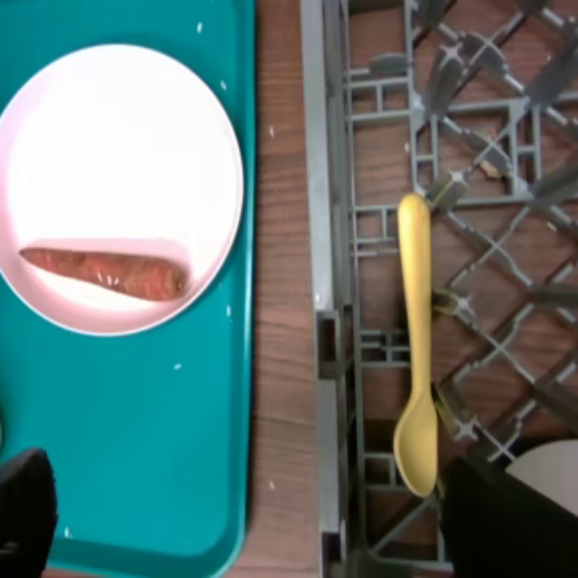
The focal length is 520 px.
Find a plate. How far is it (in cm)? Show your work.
Pixel: (111, 177)
Edge pixels: (112, 45), (112, 334)
Apparent span = 334 - 45 = 289 px
Physical span ≈ 18.6 cm
Depth = focal length * physical span / apparent span = 520 * 18.6 / 289 = 33.5 cm
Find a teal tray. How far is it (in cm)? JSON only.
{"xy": [129, 403], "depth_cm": 35.5}
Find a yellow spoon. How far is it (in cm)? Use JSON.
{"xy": [418, 423], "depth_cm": 26.7}
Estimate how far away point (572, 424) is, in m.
0.261
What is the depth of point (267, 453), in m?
0.332
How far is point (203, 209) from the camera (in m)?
0.334
